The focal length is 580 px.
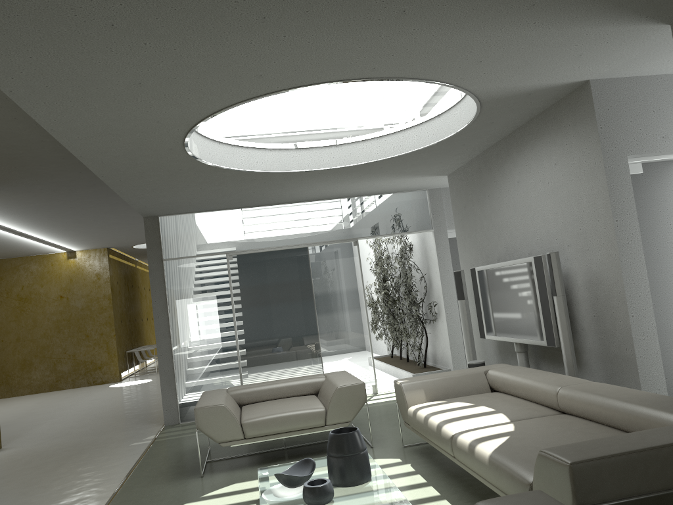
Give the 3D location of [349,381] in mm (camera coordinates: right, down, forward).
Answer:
(121, 1154, 5236)

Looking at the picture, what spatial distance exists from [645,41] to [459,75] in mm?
1175

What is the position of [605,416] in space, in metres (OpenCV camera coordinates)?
(1.50, 0.91, 3.24)

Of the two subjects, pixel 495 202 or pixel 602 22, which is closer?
pixel 602 22

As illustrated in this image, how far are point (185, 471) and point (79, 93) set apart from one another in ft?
10.8

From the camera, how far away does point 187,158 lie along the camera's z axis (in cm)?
508

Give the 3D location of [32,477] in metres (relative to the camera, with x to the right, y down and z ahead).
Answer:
(-2.91, 2.15, 5.58)

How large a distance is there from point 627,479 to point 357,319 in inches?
223

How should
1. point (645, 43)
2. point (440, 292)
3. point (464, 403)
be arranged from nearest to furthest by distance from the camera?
point (645, 43) < point (464, 403) < point (440, 292)

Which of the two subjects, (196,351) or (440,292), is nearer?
(196,351)

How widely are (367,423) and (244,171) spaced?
2883 millimetres

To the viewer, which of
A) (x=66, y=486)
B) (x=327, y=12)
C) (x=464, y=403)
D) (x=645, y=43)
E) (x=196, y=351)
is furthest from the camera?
(x=196, y=351)

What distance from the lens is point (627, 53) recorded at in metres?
3.91

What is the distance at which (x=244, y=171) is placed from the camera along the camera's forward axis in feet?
19.2

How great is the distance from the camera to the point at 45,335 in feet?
45.9

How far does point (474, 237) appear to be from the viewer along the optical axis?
6822 millimetres

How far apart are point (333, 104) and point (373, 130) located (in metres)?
1.02

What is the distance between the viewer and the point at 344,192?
7.74m

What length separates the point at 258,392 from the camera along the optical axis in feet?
18.6

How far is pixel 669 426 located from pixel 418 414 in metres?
2.00

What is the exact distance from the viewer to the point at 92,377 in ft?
46.1

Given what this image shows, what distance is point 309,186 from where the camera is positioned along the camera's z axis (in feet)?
23.0

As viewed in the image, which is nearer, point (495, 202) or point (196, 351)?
point (495, 202)
